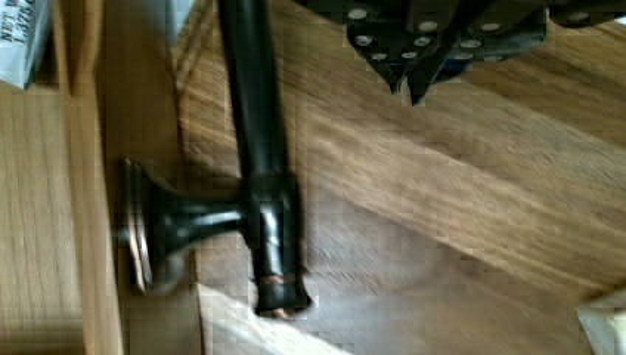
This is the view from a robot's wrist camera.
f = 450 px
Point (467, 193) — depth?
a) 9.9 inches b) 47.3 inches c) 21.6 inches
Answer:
a
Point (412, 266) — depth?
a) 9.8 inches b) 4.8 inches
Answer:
a
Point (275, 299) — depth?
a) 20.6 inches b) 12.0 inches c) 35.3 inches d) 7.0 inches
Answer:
d
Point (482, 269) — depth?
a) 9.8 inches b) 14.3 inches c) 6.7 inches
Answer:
a
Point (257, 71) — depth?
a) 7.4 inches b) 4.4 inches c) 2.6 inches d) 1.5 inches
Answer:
a
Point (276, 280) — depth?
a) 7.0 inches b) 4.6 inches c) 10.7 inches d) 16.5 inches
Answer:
a
